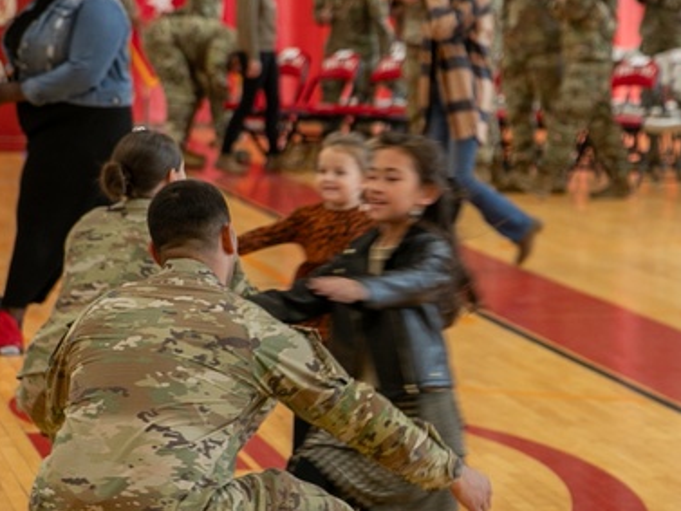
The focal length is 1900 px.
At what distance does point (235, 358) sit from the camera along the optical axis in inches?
137

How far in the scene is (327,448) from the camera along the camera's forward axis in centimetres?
401

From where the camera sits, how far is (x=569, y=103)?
12527 millimetres

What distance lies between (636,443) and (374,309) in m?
2.45

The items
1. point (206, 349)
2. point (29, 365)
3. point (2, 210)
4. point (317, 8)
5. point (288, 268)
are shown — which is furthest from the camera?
point (317, 8)

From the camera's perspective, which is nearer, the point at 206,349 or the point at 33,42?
the point at 206,349

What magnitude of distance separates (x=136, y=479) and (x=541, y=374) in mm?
3991

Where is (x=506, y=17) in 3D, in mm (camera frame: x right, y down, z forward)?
(1146, -1647, 13263)

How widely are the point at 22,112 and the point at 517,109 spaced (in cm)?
667

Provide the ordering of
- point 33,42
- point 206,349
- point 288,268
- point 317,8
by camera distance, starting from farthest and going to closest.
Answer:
1. point 317,8
2. point 288,268
3. point 33,42
4. point 206,349

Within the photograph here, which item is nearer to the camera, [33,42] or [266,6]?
[33,42]

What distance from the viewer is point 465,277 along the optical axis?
409 centimetres

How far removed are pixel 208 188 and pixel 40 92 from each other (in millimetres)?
3103

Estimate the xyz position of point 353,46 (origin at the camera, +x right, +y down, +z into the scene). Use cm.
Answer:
(9, -161, 1469)

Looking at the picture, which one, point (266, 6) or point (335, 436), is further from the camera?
point (266, 6)

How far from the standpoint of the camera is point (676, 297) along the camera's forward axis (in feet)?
29.3

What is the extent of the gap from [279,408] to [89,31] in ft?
4.88

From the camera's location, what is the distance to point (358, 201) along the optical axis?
4.48m

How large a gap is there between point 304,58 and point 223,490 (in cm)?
1195

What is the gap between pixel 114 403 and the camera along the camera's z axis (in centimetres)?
346

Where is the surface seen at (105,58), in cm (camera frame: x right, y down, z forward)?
(-83, -69, 669)

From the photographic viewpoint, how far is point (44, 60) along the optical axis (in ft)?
22.1

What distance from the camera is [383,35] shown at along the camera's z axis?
14.7 m
